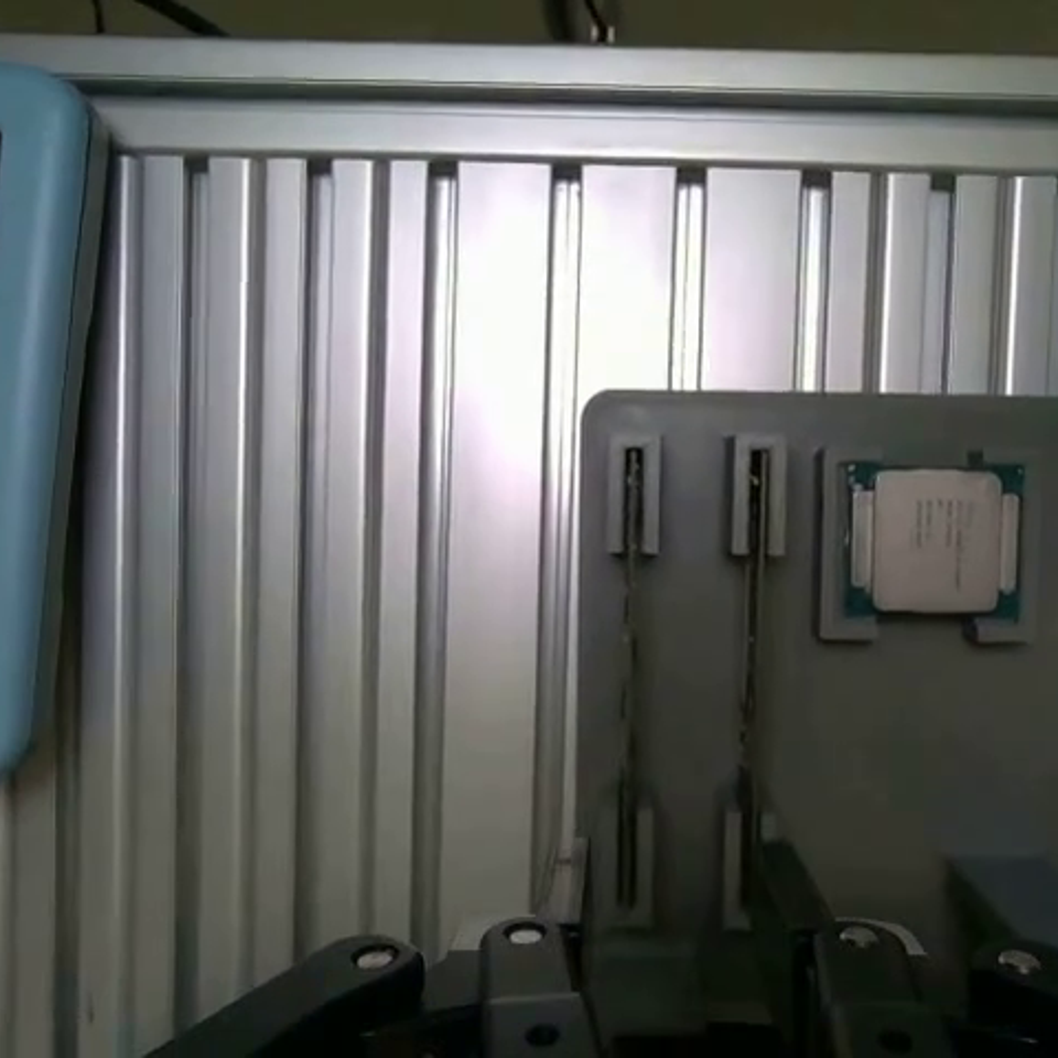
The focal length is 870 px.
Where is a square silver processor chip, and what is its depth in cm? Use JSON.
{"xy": [931, 530], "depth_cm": 25.6}
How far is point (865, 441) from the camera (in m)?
0.269
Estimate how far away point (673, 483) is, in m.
0.271
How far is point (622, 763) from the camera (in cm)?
26.8
